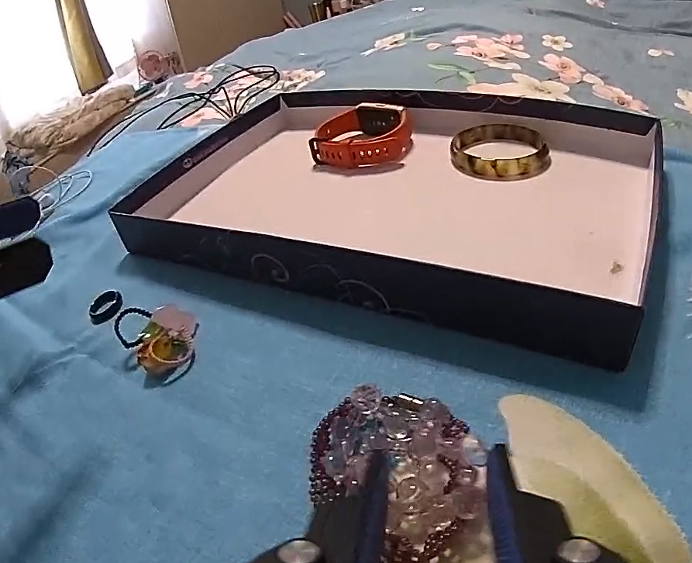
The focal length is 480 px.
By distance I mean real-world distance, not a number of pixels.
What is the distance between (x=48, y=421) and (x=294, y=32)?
4.493 ft

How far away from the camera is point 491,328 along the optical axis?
166mm

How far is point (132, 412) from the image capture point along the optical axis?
7.28 inches

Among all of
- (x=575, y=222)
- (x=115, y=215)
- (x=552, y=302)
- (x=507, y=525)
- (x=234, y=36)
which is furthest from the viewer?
(x=234, y=36)

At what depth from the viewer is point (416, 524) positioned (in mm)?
119

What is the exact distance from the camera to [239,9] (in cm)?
246.1

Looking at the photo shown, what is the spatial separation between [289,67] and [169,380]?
40.21 inches

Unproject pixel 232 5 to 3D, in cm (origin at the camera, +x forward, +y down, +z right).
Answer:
(241.1, -161.7, -72.5)

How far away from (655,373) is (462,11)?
107.7 cm

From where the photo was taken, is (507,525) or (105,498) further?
(105,498)

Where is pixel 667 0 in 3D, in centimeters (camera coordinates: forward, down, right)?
(117.4, -105.3, 103.8)

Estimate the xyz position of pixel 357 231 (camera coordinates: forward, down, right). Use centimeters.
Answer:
(24.7, -2.6, 0.6)

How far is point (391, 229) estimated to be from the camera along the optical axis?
0.794 feet

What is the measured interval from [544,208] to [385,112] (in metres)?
0.14

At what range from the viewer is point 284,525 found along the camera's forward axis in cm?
13.4

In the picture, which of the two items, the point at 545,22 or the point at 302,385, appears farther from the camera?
the point at 545,22

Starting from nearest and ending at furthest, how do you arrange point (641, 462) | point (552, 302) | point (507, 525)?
1. point (507, 525)
2. point (641, 462)
3. point (552, 302)

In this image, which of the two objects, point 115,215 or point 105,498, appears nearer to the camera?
point 105,498

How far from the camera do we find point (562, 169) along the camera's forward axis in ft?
0.85

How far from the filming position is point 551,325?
5.92 inches

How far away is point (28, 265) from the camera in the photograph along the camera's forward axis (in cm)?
15.2

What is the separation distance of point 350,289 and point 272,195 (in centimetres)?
13.0

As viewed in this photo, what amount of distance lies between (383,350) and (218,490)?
81 mm
